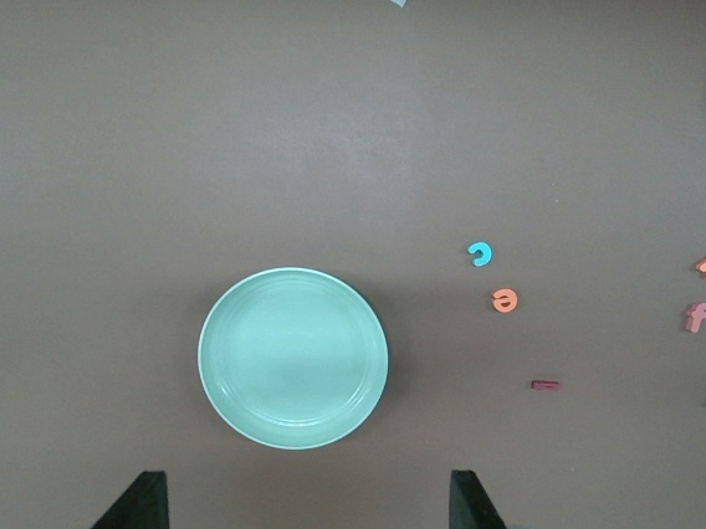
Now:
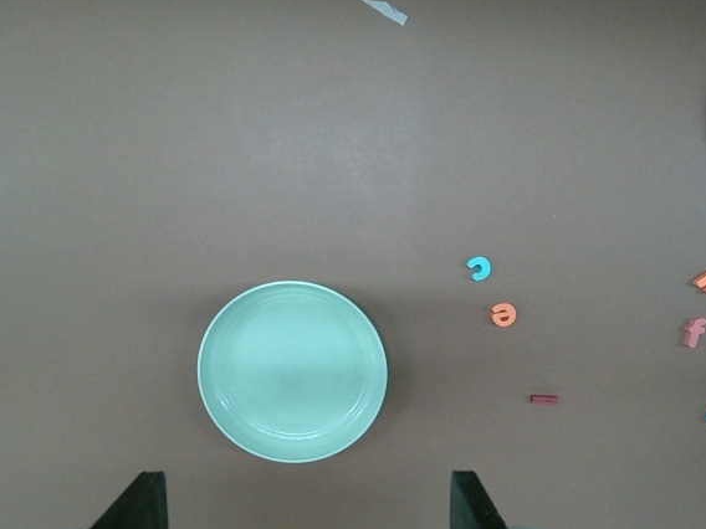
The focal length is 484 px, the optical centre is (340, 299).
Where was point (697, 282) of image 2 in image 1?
[700, 266]
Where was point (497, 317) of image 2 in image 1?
[498, 303]
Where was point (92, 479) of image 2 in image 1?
[95, 467]
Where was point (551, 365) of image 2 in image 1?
[552, 351]
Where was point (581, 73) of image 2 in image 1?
[583, 55]
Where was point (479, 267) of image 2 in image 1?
[480, 253]
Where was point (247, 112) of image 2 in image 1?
[246, 97]
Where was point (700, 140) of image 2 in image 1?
[704, 123]
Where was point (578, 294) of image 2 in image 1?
[580, 280]
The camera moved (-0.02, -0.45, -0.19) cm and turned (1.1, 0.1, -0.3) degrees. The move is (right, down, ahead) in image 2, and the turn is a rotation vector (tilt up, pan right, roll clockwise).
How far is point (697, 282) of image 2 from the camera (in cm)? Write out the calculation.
In image 1: (700, 266)
Lens distortion: small
With the camera's turn undone = (700, 266) rotated by (-1.1, -0.1, 0.3) degrees = (698, 277)
Parallax in y = 277 - 282 = -5 px, too small to triangulate
Estimated depth ≈ 50.2 cm
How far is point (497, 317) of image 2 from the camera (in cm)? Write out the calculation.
In image 1: (498, 303)
Lens distortion: small
With the camera's turn undone = (498, 303) rotated by (-1.1, -0.1, 0.3) degrees = (497, 313)
Parallax in y = 313 - 317 = -4 px, too small to triangulate
Estimated depth ≈ 51.3 cm
